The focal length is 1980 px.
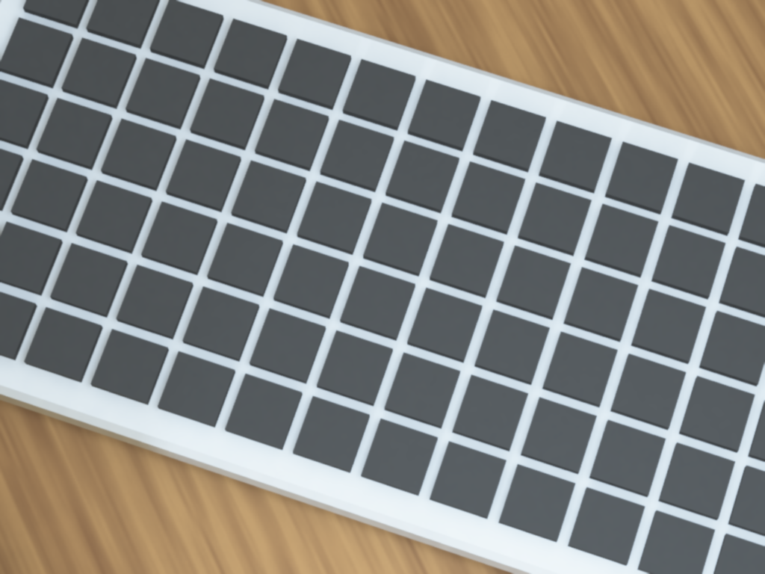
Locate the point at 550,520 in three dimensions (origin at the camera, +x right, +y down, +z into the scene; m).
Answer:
(0.044, 0.061, 0.517)

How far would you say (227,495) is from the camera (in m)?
0.536

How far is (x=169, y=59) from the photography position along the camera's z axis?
556 millimetres

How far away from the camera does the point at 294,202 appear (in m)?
0.541

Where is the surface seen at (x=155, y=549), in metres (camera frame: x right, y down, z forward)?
(-0.061, 0.070, 0.532)

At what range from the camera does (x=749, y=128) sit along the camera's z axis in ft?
1.853

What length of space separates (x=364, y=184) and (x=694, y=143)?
0.092m

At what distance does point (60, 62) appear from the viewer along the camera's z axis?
55.3 cm

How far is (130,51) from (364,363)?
11.2 centimetres

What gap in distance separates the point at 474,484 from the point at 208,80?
0.136 metres

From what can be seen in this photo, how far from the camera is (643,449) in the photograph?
1.712 feet

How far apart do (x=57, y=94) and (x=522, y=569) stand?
183mm

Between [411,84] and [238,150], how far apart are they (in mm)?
51

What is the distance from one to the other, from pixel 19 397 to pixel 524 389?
135mm

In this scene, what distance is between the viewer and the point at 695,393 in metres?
0.526

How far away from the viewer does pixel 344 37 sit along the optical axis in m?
0.558

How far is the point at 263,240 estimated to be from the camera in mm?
538

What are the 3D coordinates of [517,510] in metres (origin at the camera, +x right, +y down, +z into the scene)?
(0.035, 0.058, 0.518)
